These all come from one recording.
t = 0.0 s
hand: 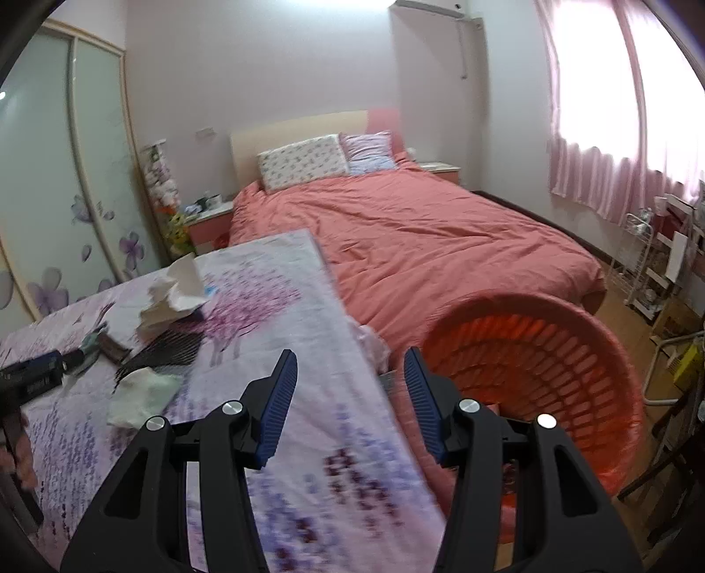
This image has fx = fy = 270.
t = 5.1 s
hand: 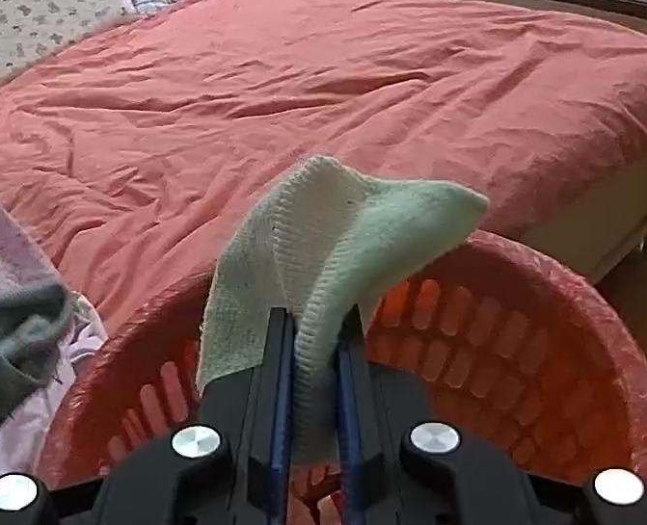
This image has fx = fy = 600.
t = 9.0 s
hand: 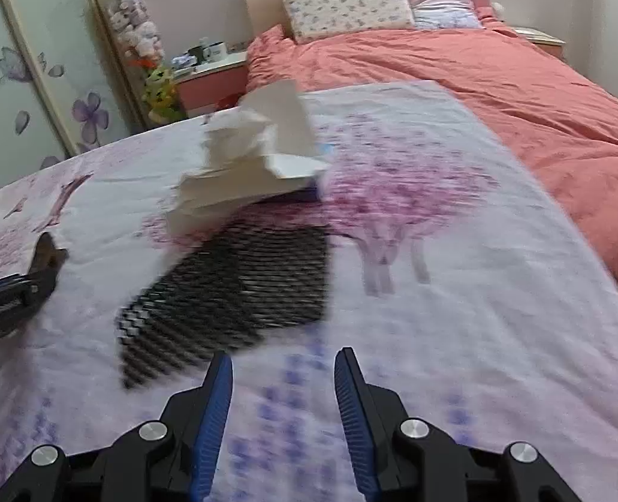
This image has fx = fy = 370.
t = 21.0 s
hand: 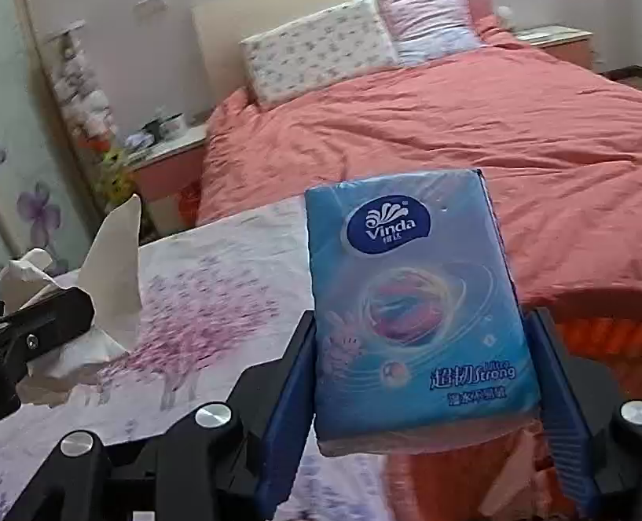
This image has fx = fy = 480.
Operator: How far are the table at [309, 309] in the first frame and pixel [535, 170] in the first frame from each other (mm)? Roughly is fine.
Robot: About 2714 millimeters apart.
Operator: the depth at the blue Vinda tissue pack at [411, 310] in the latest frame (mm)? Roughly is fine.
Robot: I'd estimate 107 millimeters.
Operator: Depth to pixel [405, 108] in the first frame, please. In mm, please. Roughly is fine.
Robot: 2110 millimeters or so.
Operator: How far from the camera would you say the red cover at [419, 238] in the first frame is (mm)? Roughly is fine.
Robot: It's 1000 millimeters away.
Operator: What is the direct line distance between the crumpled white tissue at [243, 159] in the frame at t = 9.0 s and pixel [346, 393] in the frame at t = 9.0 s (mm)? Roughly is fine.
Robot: Roughly 148 millimeters in a straight line.
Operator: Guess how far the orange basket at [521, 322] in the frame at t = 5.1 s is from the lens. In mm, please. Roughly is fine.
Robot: I'd say 291 millimeters.
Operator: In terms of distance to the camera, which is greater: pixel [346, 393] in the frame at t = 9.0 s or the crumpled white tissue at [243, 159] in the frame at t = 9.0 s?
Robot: The crumpled white tissue at [243, 159] in the frame at t = 9.0 s is farther.
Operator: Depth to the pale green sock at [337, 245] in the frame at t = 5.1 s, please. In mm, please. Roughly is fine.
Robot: The depth is 116 millimeters.
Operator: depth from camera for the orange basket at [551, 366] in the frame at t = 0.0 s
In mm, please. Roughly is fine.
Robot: About 287 millimeters from the camera.
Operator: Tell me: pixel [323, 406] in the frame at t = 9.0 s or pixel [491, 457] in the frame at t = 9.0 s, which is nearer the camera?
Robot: Should be pixel [491, 457] in the frame at t = 9.0 s.
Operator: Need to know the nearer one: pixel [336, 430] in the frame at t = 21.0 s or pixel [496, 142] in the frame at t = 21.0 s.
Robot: It looks like pixel [336, 430] in the frame at t = 21.0 s is nearer.
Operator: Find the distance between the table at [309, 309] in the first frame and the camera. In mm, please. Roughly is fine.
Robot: It's about 298 millimeters away.
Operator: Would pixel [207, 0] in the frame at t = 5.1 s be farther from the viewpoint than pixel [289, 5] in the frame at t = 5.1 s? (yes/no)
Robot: yes
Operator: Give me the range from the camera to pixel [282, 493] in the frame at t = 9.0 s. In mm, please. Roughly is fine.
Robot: Around 118 millimeters.
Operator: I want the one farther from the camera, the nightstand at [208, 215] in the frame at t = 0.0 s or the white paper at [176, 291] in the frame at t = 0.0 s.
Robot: The nightstand is more distant.
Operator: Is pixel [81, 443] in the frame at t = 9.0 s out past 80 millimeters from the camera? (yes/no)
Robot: yes
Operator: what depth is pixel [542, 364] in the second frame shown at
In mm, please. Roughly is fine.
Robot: Close to 287 millimeters.
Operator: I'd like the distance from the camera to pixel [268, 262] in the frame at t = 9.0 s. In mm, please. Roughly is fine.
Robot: Roughly 206 millimeters.
